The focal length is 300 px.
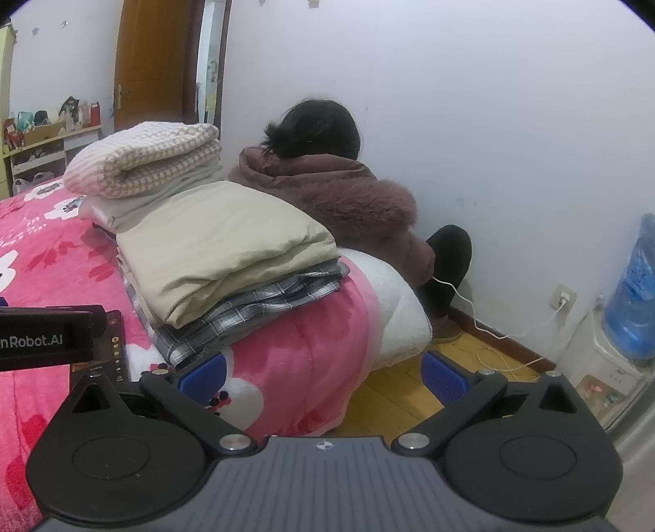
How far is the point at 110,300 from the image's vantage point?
365mm

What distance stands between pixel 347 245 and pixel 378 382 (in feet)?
1.64

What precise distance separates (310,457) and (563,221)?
1.03m

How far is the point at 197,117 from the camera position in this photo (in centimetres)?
249.0

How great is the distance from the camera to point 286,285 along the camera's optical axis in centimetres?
34.2

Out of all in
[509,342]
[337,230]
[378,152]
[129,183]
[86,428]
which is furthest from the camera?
[378,152]

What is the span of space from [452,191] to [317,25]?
104.8 cm

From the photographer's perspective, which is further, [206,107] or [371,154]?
[206,107]

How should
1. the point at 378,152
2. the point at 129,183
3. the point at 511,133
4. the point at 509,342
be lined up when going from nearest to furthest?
the point at 129,183
the point at 511,133
the point at 509,342
the point at 378,152

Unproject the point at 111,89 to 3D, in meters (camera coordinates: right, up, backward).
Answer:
(-1.647, 1.495, -1.592)

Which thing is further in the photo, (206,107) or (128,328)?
(206,107)

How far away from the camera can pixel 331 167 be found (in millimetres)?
535

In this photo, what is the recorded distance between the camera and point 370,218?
515 mm

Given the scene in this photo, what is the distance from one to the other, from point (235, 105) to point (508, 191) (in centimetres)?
168.1

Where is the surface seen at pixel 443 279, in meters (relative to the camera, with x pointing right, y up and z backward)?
(0.414, 0.006, -1.011)

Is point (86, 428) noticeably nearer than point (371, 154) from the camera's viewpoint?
Yes

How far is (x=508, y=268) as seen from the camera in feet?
3.01

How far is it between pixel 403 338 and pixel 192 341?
1.042ft

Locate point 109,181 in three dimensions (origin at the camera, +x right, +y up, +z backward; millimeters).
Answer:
(-305, 141, -341)

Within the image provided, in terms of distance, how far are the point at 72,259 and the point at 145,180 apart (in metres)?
0.26

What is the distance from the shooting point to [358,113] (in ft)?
3.77

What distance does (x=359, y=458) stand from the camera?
0.05 meters

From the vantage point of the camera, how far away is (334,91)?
46.86 inches
